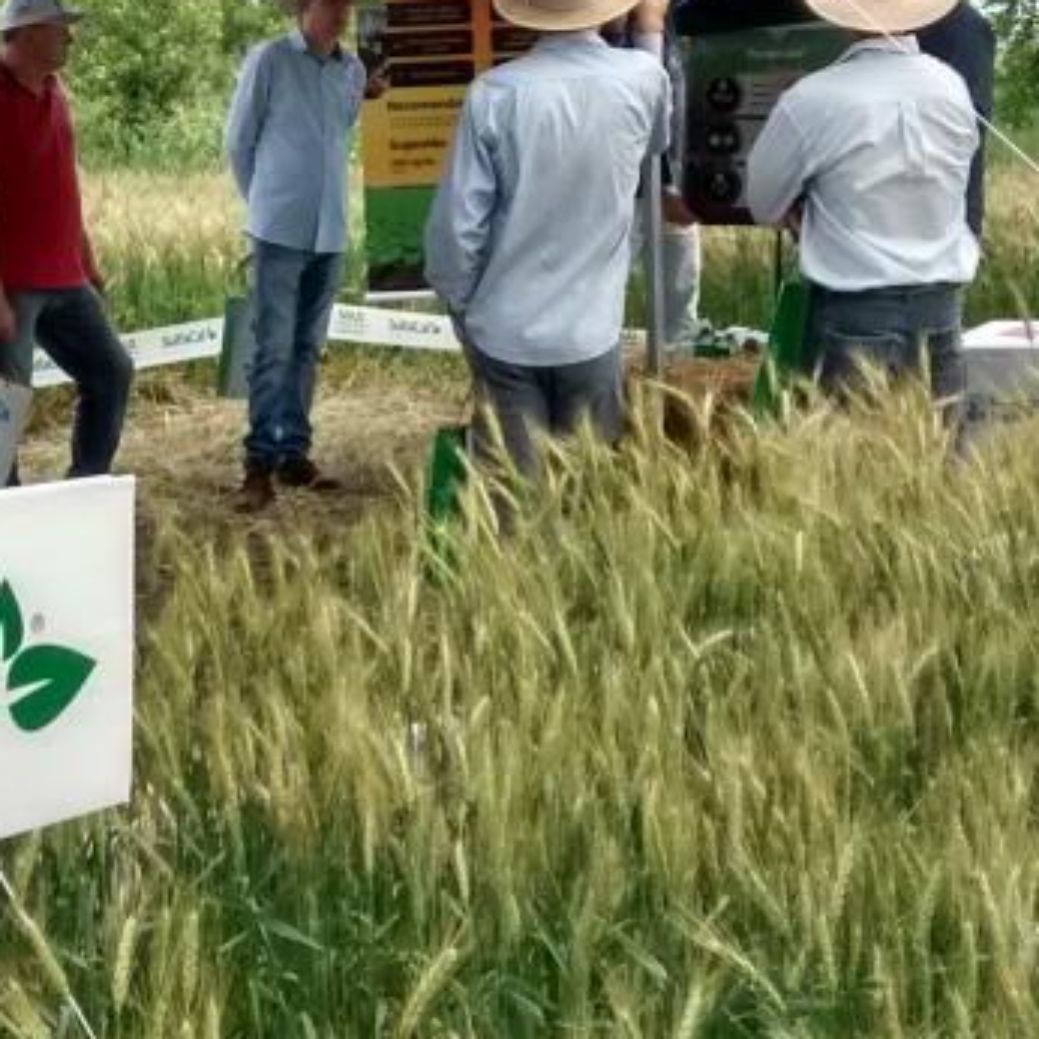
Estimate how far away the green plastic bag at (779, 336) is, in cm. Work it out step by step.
Edges: (798, 279), (770, 414)
Physical span ≈ 32.7 cm
Span in pixels = √((798 − 770)² + (414 − 279)²) = 138 px
Focal length ≈ 2350 px
Distance from the camera = focal length × physical span ÷ span in pixels = 2350 × 32.7 ÷ 138 = 556.8 cm
